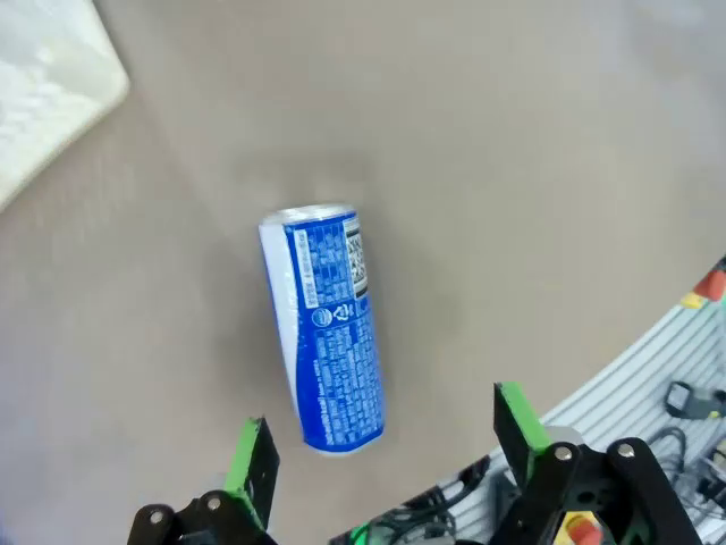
Prompt: How far is the surface at (288,397) from me, looking through this camera?
[a] 262 mm
[b] 125 mm
Response: [a] 262 mm

Prompt: I'd like the distance from the camera to the surface at (399,442).
[a] 599 mm
[b] 283 mm
Response: [b] 283 mm

Prompt: Let me know the depth of the surface at (503,259).
[a] 1242 mm
[b] 571 mm
[c] 121 mm
[d] 263 mm
Response: [d] 263 mm

Prompt: Out of the surface at (452,73) and the surface at (190,517), which is closer in?
[a] the surface at (190,517)
[b] the surface at (452,73)
Response: [a] the surface at (190,517)

